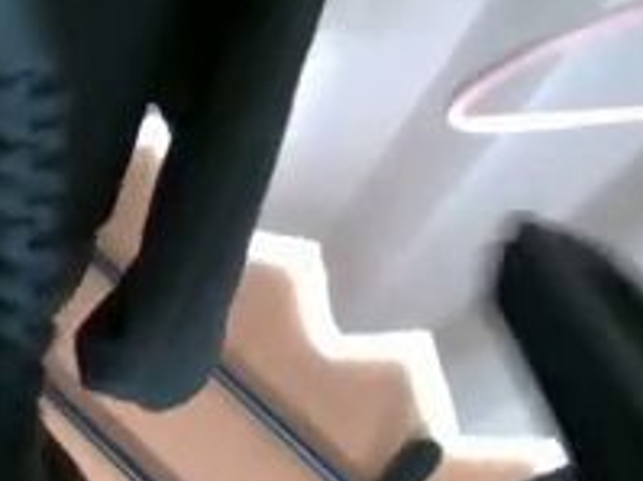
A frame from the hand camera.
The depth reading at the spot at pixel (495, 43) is 0.9 m.
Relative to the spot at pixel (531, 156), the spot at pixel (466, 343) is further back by 0.3 m.
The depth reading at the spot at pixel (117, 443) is 1.2 m.
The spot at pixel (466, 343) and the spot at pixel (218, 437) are 0.3 m apart.
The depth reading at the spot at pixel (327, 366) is 1.3 m.
